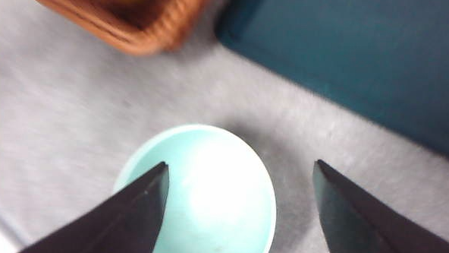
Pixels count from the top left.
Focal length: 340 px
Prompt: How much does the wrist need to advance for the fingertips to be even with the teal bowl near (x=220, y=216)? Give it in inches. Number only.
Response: 4.9

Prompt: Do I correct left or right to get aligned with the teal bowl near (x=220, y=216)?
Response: left

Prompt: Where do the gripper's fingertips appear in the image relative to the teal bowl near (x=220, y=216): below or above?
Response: above

